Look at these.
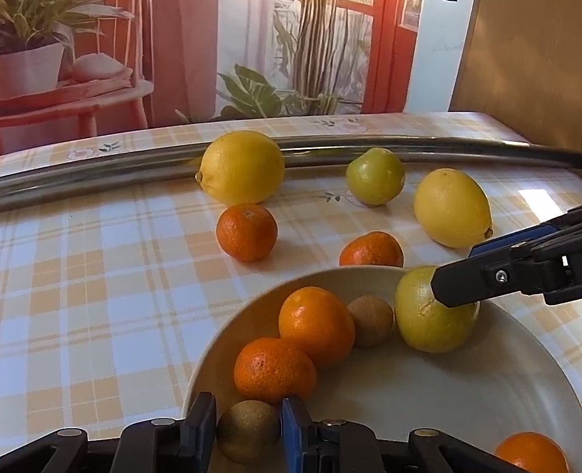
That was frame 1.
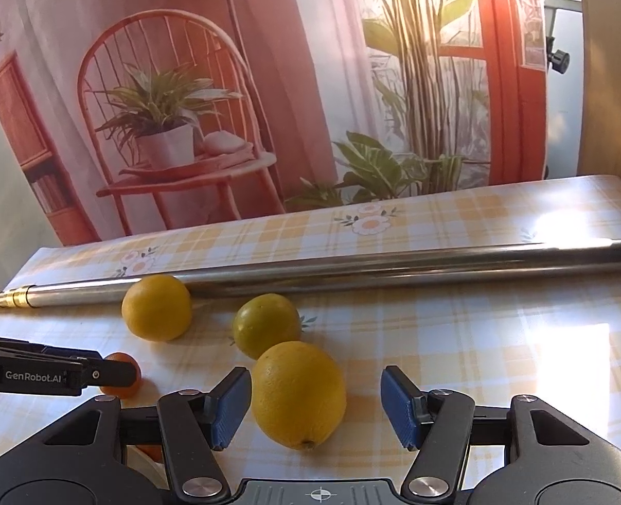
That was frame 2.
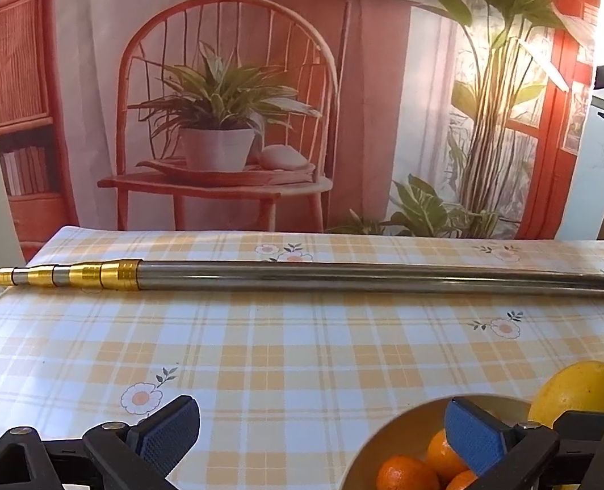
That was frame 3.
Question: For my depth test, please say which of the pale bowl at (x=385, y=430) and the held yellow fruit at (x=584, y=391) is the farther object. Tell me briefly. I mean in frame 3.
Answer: I'd go with the pale bowl.

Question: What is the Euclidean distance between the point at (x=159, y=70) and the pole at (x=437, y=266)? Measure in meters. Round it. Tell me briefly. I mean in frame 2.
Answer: My estimate is 0.63 meters.

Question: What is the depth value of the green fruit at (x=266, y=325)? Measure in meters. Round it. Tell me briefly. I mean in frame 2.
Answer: 0.25 meters from the camera.

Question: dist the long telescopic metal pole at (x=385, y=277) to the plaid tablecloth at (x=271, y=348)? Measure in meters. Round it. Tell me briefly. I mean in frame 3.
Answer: I get 0.13 meters.

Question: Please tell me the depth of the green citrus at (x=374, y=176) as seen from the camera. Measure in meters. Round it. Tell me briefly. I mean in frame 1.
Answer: Maybe 0.32 meters.

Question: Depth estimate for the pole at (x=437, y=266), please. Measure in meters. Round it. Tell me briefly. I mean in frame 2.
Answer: About 0.28 meters.

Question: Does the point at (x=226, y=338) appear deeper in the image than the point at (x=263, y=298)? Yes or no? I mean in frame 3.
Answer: no

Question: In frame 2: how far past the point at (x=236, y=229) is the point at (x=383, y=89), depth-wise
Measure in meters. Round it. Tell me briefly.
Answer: Just about 0.15 meters.

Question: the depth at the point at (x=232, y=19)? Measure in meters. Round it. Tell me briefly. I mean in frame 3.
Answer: The depth is 0.66 meters.

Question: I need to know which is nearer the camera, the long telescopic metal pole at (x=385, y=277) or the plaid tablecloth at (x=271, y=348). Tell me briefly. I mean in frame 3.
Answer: The plaid tablecloth, it seems.

